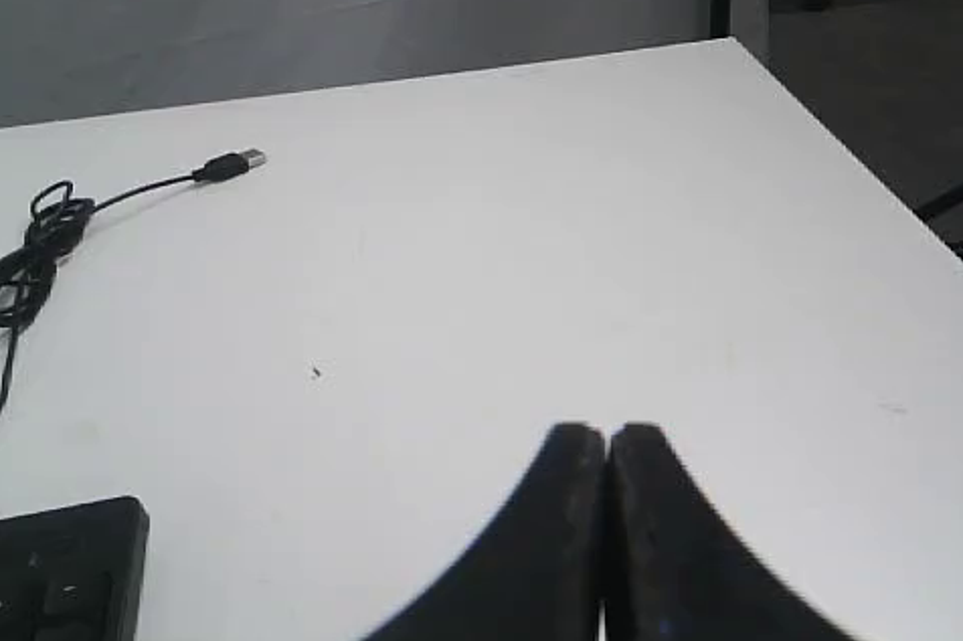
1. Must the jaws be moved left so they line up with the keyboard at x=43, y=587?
yes
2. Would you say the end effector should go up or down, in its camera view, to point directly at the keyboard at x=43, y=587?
down
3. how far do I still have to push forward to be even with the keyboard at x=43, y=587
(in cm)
roughly 14.9 centimeters
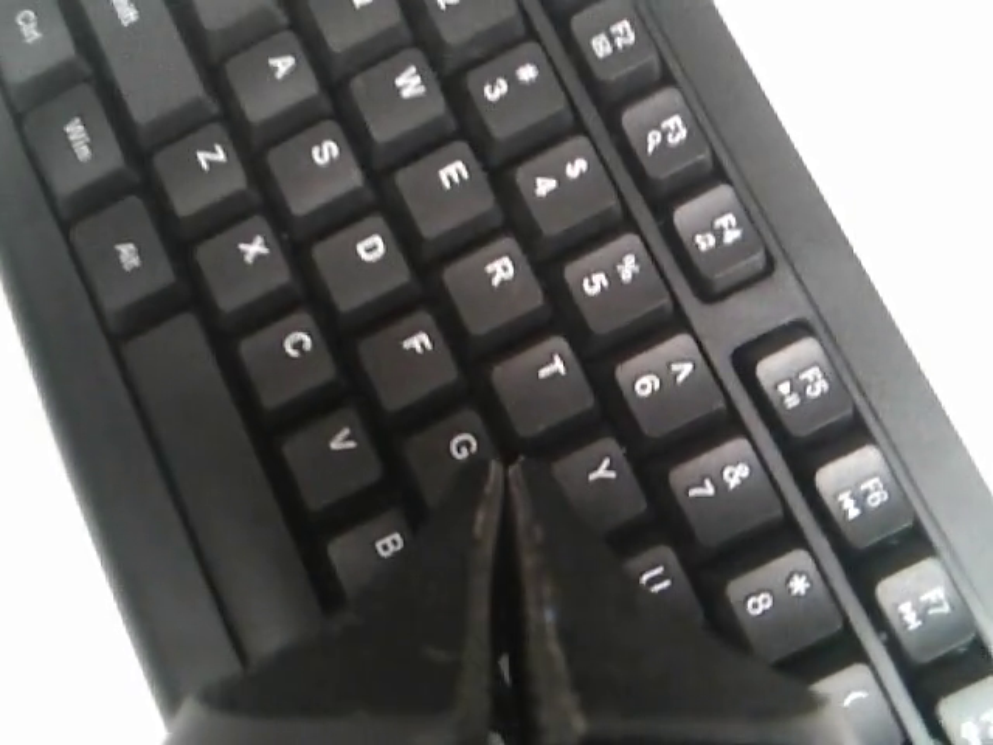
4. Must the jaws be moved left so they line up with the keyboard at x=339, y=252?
yes
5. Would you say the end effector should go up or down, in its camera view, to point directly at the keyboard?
up
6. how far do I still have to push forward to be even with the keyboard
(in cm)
roughly 3.2 centimeters
